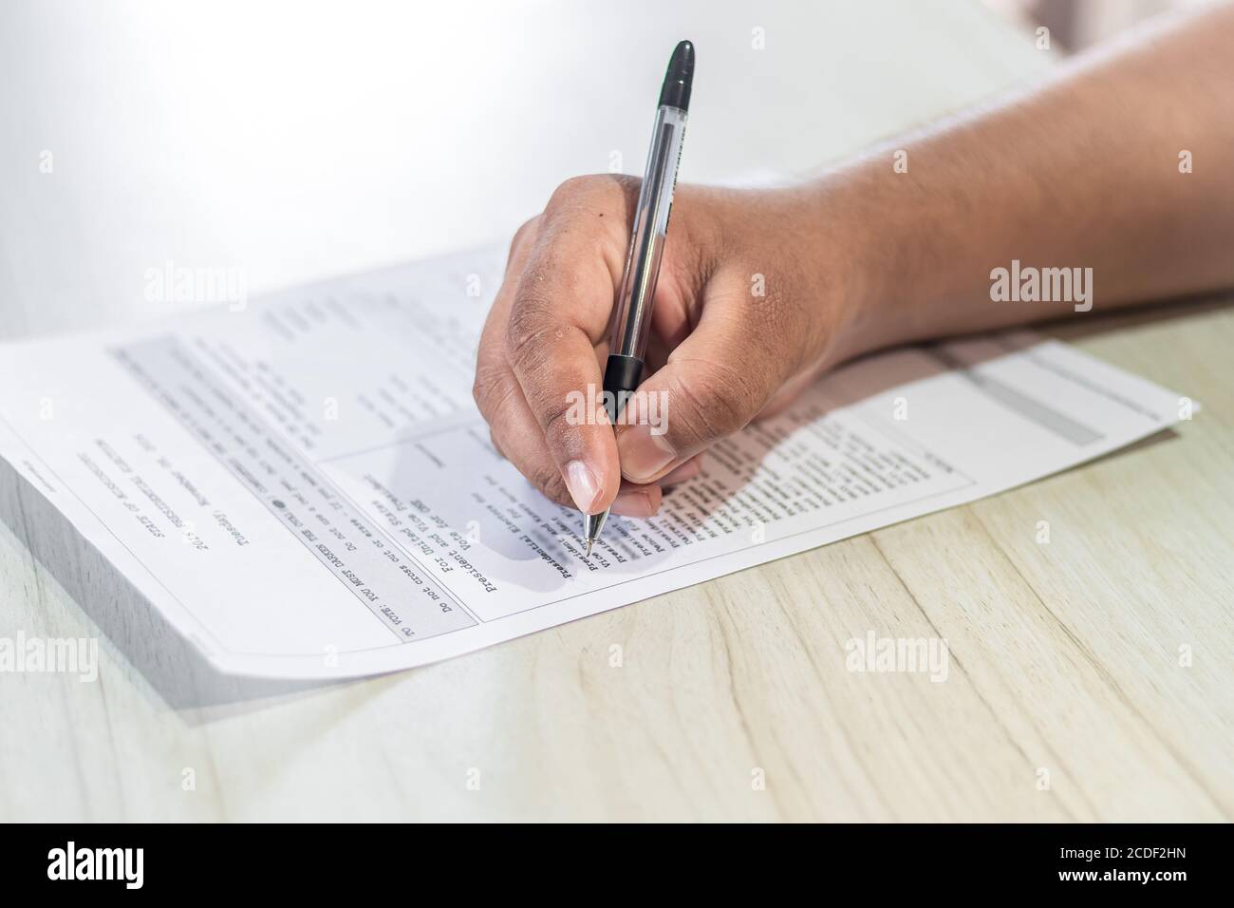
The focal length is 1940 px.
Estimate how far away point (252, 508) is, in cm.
50.2
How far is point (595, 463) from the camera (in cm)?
47.6
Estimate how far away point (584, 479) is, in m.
0.48
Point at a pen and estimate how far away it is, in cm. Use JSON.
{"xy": [645, 252], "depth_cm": 51.2}
